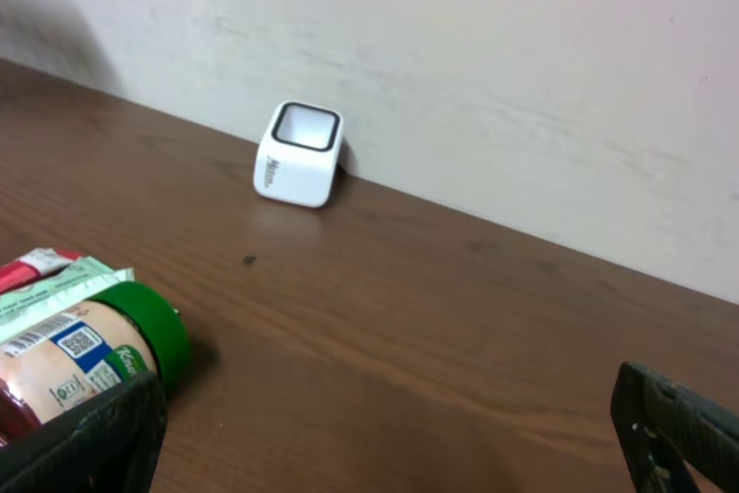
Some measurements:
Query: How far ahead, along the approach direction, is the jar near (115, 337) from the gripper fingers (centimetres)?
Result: 10.9cm
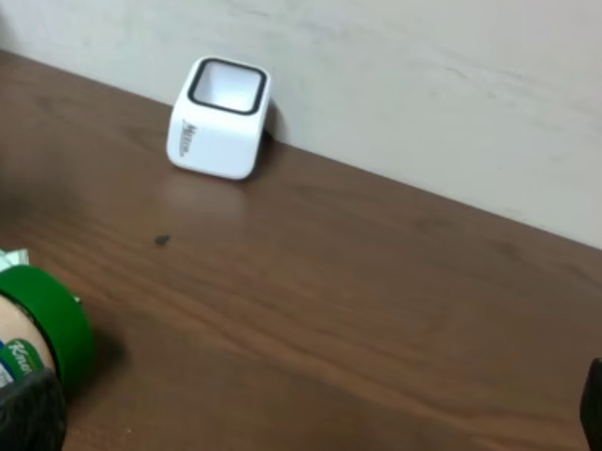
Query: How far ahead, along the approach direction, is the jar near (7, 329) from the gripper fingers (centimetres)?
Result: 10.9cm
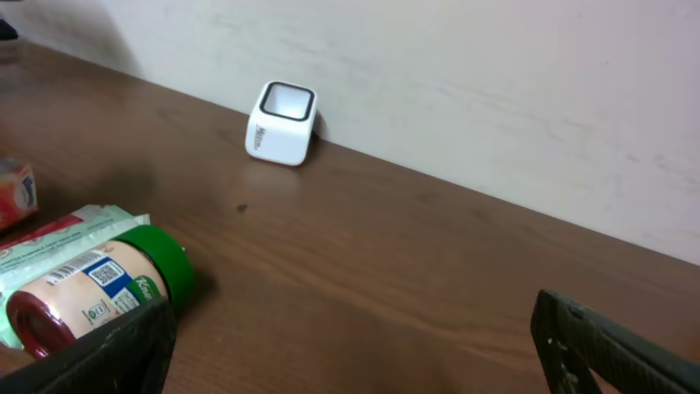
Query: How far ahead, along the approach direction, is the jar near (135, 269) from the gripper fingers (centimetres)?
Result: 10.9cm
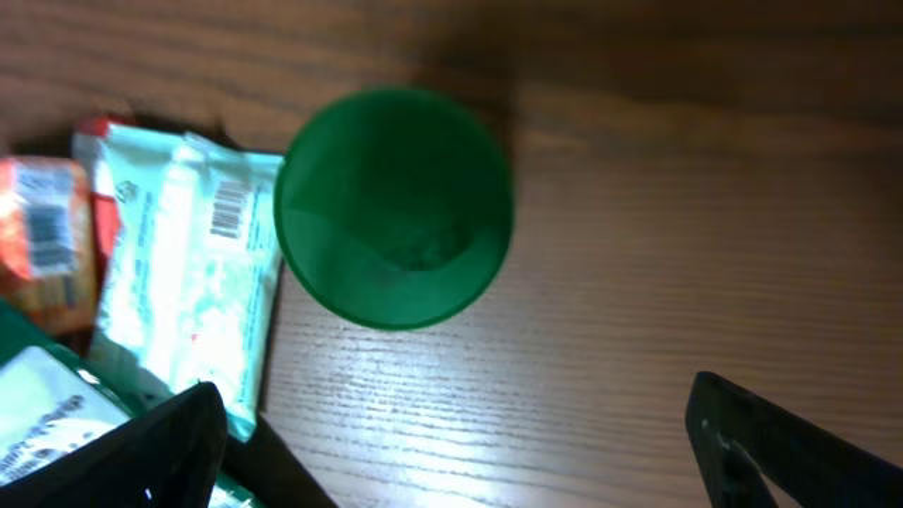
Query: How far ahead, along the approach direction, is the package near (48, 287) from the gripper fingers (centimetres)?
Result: 9.4cm
